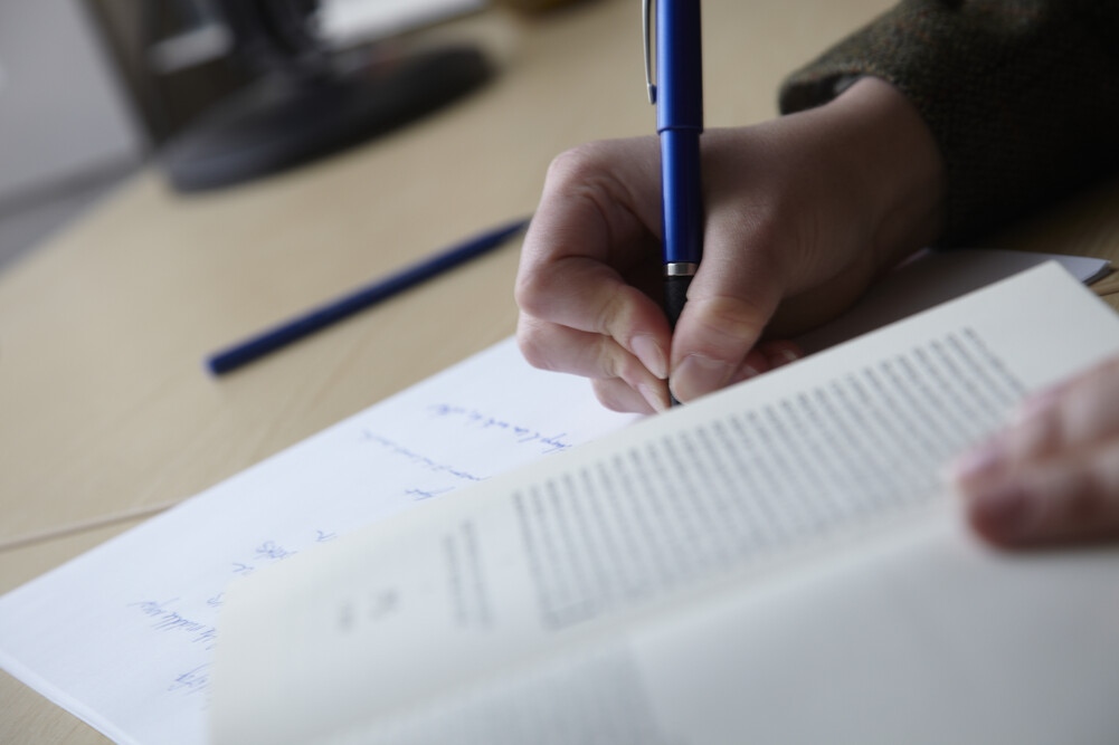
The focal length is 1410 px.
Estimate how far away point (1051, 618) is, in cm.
28.3
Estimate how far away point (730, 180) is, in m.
0.40
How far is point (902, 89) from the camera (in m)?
0.44
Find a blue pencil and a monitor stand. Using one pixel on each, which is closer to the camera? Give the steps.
Blue pencil: at (358, 299), depth ≈ 56.2 cm
Monitor stand: at (313, 116), depth ≈ 82.3 cm
Depths: 56.2 < 82.3
Closer: blue pencil
